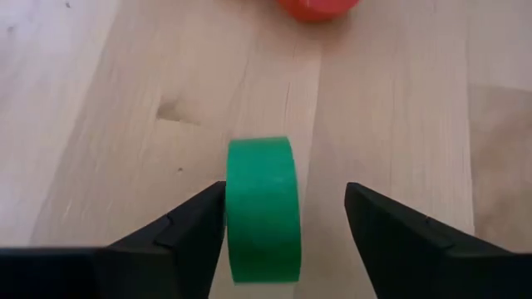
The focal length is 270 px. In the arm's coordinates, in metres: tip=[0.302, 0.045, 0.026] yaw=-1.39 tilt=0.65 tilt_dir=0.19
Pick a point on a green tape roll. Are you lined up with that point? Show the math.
Green tape roll: pixel (259, 207)
Spot straight below the gripper: (291, 196)
Error right in the image ~ -0.012 m
Error up in the image ~ -0.006 m
Image right, in the arm's axes = (cos(yaw), sin(yaw)) = (cos(-1.39), sin(-1.39)) = (0.180, -0.984)
Image up, in the arm's axes = (-sin(yaw), cos(yaw)) = (0.984, 0.180)
Move = error right * image right + error up * image up = -0.012 * (0.180, -0.984) + (-0.006) * (0.984, 0.180) = (-0.008, 0.011) m
Target = tip + move = (0.302, 0.045) + (-0.008, 0.011) = (0.294, 0.056) m
Length of the move = sqrt((-0.008)**2 + 0.011**2) = 0.014 m
Lined up (within 0.02 m)? 0.014 < 0.02, so yes
